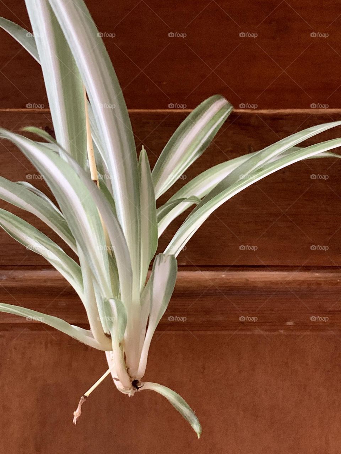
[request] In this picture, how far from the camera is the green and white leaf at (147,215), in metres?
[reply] Approximately 0.182 metres.
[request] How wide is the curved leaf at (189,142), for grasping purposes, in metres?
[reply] Approximately 0.014 metres.
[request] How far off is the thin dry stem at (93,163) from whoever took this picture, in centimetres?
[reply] Approximately 19.4 centimetres.
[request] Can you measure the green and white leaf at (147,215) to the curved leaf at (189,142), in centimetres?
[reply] Approximately 4.4 centimetres.
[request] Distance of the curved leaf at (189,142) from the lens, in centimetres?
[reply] Approximately 20.9 centimetres.
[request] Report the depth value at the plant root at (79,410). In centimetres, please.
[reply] Approximately 19.3 centimetres.
